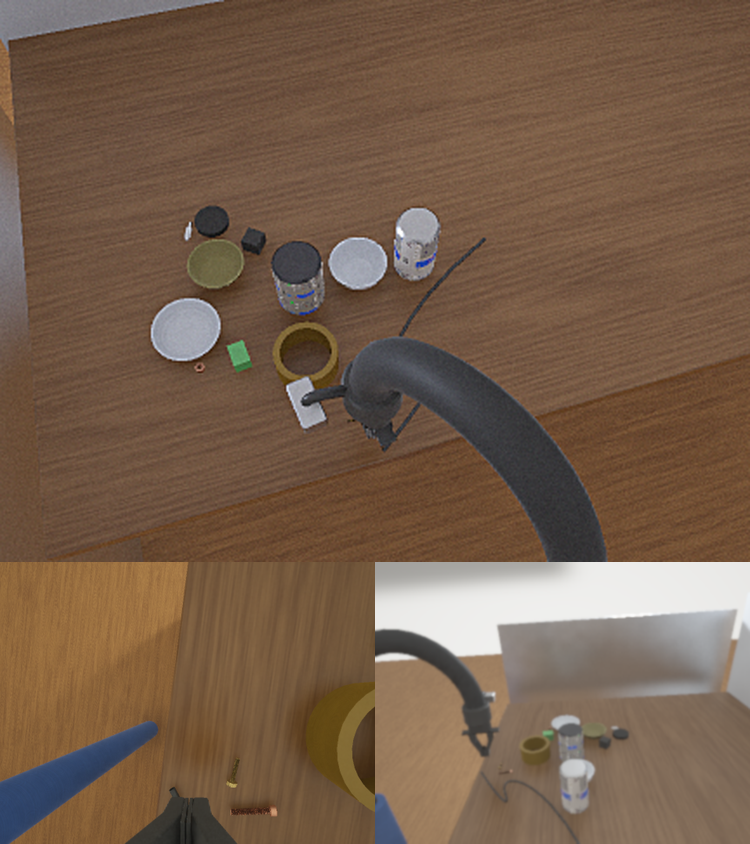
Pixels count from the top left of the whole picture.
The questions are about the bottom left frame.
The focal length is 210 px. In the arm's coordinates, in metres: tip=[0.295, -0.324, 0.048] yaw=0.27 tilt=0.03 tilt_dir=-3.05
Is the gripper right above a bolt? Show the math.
Bolt: at (232, 780)
Where the gripper would land: (195, 778)
Gap right in the picture: about 0.034 m
Gap up in the picture: about 0.001 m
Picture right, in the arm's axes = (cos(yaw), sin(yaw)) = (cos(0.27), sin(0.27)) = (0.964, 0.267)
Picture up, in the arm's axes = (-sin(yaw), cos(yaw)) = (-0.267, 0.964)
Move = gap right * picture right + gap up * picture up = 0.034 * (0.964, 0.267) + 0.001 * (-0.267, 0.964) = (0.033, 0.010) m
Goal = tip + move = (0.295, -0.324) + (0.033, 0.010) = (0.328, -0.314) m
Distance to move = sqrt(0.033^2 + 0.010^2) = 0.034 m
Lined up (within 0.02 m)? 0.034 >= 0.02, so no
